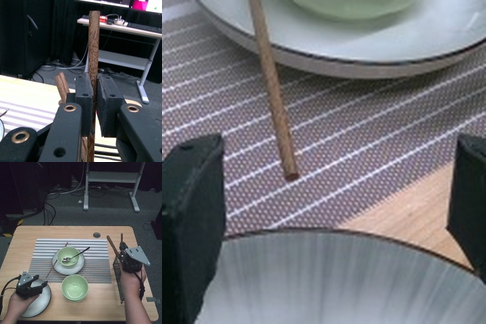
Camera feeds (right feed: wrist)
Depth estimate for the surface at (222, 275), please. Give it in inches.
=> 5.1 in.
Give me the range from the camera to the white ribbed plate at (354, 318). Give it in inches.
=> 5.5 in.
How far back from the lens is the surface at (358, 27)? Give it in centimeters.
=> 23.9 cm.
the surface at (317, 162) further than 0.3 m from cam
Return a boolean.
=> False
